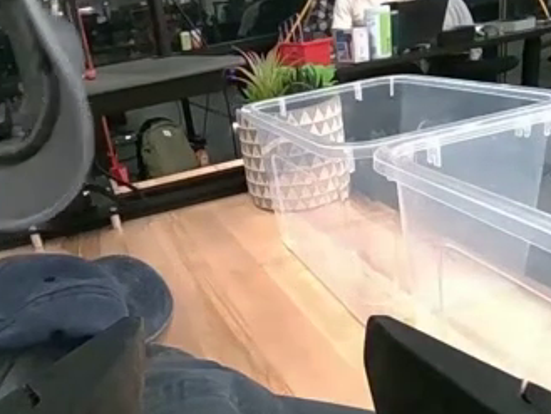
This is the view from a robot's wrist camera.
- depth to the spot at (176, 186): 84.1 cm
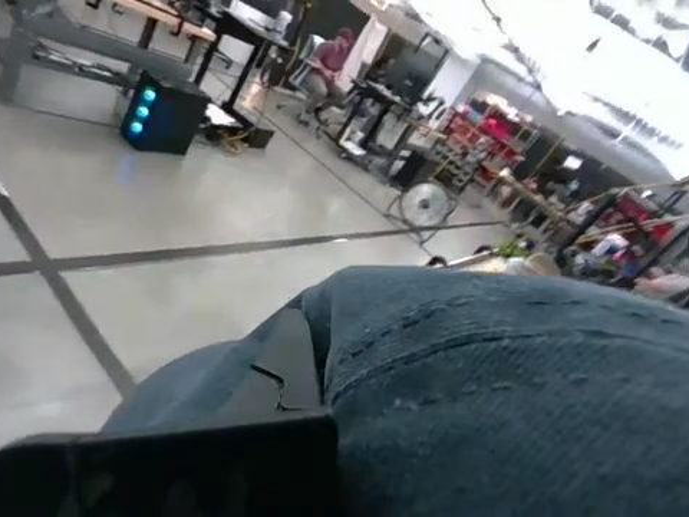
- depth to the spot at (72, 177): 238.1 cm
